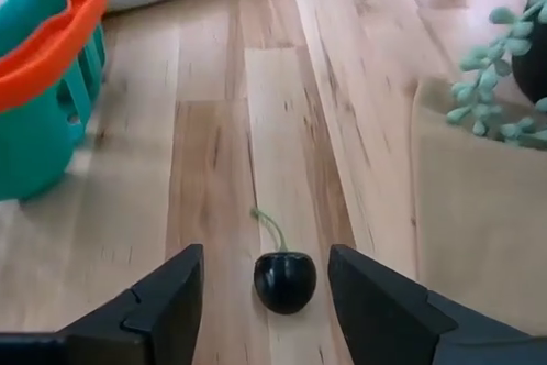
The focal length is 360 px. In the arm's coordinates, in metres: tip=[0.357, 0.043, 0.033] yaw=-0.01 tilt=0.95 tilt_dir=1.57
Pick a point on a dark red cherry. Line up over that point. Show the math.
Dark red cherry: at (285, 281)
Where the gripper would land: (268, 301)
Error right in the image: about 0.007 m
Error up in the image: about 0.005 m
Image right, in the arm's axes = (cos(yaw), sin(yaw)) = (cos(-0.01), sin(-0.01)) = (1.000, -0.010)
Image up, in the arm's axes = (-sin(yaw), cos(yaw)) = (0.010, 1.000)
Move = error right * image right + error up * image up = 0.007 * (1.000, -0.010) + 0.005 * (0.010, 1.000) = (0.007, 0.005) m
Target = tip + move = (0.357, 0.043) + (0.007, 0.005) = (0.364, 0.048) m
Length of the move = sqrt(0.007^2 + 0.005^2) = 0.009 m
Lined up to begin with (within 0.02 m)? 0.009 < 0.02, so yes
